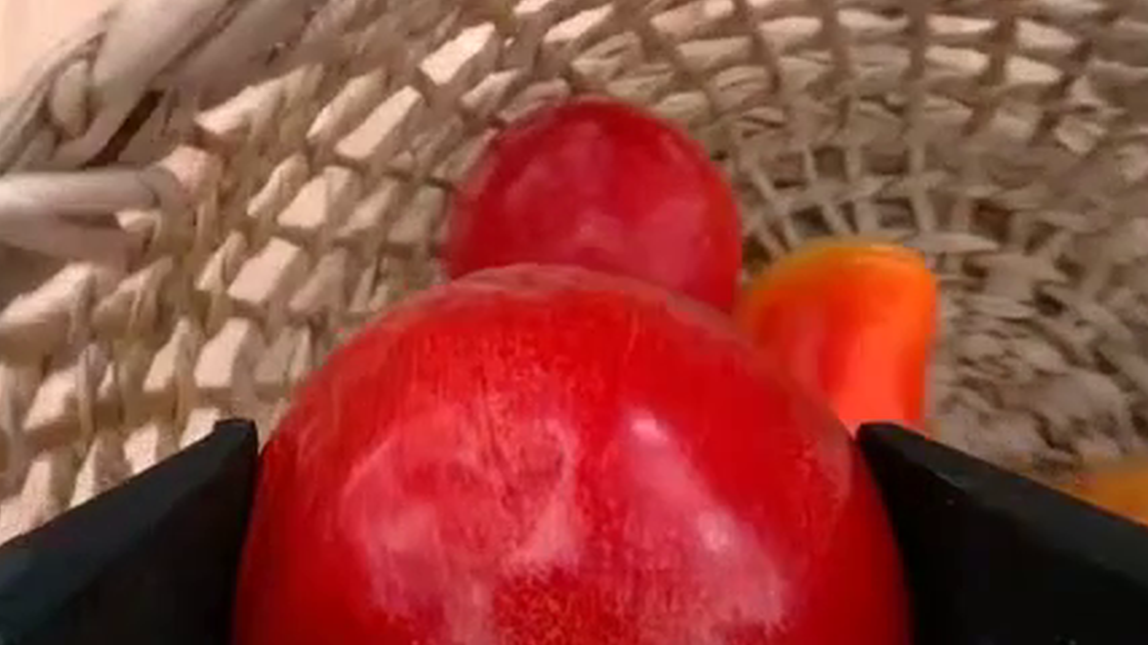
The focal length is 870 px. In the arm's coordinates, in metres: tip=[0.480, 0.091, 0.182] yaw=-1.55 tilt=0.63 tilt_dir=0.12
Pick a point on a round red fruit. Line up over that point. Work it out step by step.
Round red fruit: pixel (571, 522)
Spot straight below the gripper: (572, 454)
Error right in the image ≈ 0.000 m
Error up in the image ≈ -0.009 m
Image right, in the arm's axes = (cos(yaw), sin(yaw)) = (cos(-1.55), sin(-1.55)) = (0.021, -1.000)
Image up, in the arm's axes = (-sin(yaw), cos(yaw)) = (1.000, 0.021)
Move = error right × image right + error up × image up = 0.000 × (0.021, -1.000) + (-0.009) × (1.000, 0.021) = (-0.009, 0.000) m
Target = tip + move = (0.480, 0.091) + (-0.009, 0.000) = (0.471, 0.091) m
Length of the move = √((-0.009)² + 0.000²) = 0.009 m
Lined up before moving (within 0.02 m)? 0.009 < 0.02, so yes
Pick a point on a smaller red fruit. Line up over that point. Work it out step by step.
Smaller red fruit: pixel (592, 194)
Spot straight below the gripper: (572, 454)
Error right in the image ≈ 0.010 m
Error up in the image ≈ 0.074 m
Image right, in the arm's axes = (cos(yaw), sin(yaw)) = (cos(-1.55), sin(-1.55)) = (0.021, -1.000)
Image up, in the arm's axes = (-sin(yaw), cos(yaw)) = (1.000, 0.021)
Move = error right × image right + error up × image up = 0.010 × (0.021, -1.000) + 0.074 × (1.000, 0.021) = (0.074, -0.008) m
Target = tip + move = (0.480, 0.091) + (0.074, -0.008) = (0.554, 0.083) m
Length of the move = √(0.074² + (-0.008)²) = 0.074 m
Lined up before moving (within 0.02 m)? 0.074 ≥ 0.02, so no
